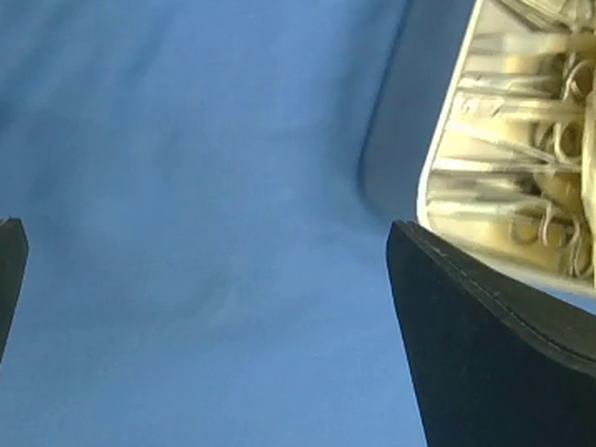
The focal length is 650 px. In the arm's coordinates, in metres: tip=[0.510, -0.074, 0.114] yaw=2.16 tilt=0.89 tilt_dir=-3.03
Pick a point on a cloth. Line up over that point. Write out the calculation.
Cloth: pixel (125, 54)
Spot straight below the gripper: (94, 185)
Gap right in the image ≈ 0.012 m
Gap up in the image ≈ 0.044 m
Image right, in the arm's axes = (cos(yaw), sin(yaw)) = (cos(2.16), sin(2.16)) = (-0.556, 0.831)
Image up, in the arm's axes = (-sin(yaw), cos(yaw)) = (-0.831, -0.556)
Move = gap right × image right + gap up × image up = 0.012 × (-0.556, 0.831) + 0.044 × (-0.831, -0.556) = (-0.043, -0.014) m
New position = tip + move = (0.510, -0.074) + (-0.043, -0.014) = (0.467, -0.088) m
Length of the move = √((-0.043)² + (-0.014)²) = 0.045 m
Lined up before the move (within 0.02 m)? 0.045 ≥ 0.02, so no
